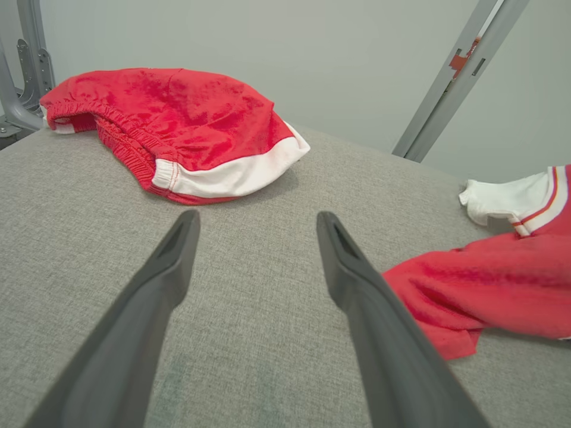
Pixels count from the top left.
Input: distance from camera to point (499, 148), in mm?
Output: 708mm from the camera.
Input: Less than 410mm from the camera: is that where the garment @ (522, 285) is?
Output: yes
Input: Quick one: point (385, 257) or point (185, 226), which is farther out from the camera?
Output: Point (385, 257) is further away.
Input: I want to know how far point (22, 92) is from the camera. (Unit: mm)
Output: Close to 729mm.
